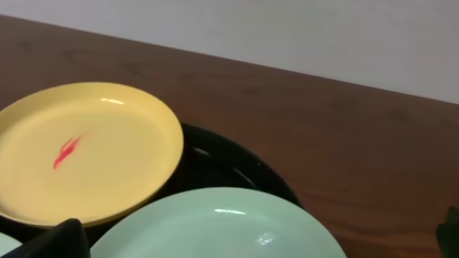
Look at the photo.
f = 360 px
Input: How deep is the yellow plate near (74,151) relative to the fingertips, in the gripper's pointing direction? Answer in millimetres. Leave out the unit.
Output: 228
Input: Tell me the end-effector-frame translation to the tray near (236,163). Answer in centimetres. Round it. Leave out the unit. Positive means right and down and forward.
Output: [-2, 13, 25]
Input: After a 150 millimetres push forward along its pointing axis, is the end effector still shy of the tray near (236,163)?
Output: Yes.
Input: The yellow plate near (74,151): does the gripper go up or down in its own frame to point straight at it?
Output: down
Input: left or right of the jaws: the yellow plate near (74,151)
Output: left
